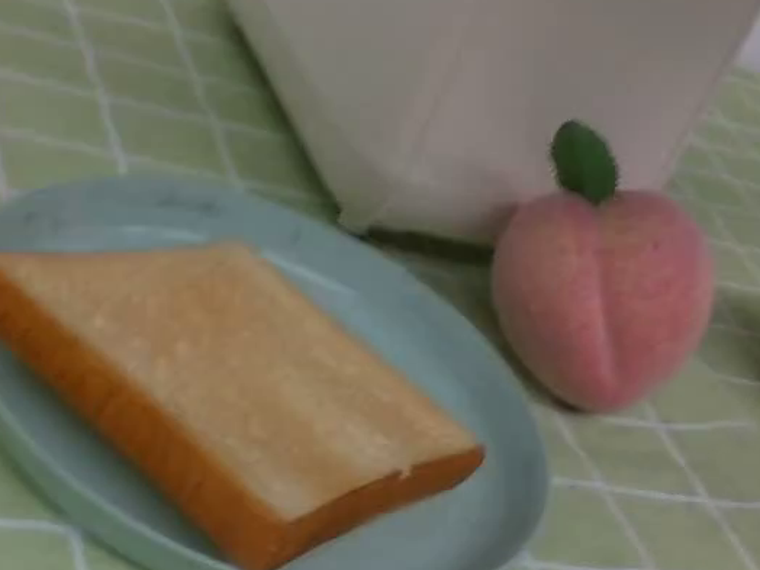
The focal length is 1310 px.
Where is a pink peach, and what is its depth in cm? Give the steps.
Pixel: (598, 266)
Opposite edges: (495, 306), (711, 297)
Span in the image = sqrt((711 - 495)^2 + (306 - 297)^2) = 216 px
Physical span: about 7.4 cm
Depth = focal length * physical span / span in the image = 1310 * 7.4 / 216 = 44.9 cm
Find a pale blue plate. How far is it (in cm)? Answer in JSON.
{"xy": [431, 548], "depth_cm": 38.2}
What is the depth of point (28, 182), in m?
0.455
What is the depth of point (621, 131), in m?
0.479
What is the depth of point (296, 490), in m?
0.326
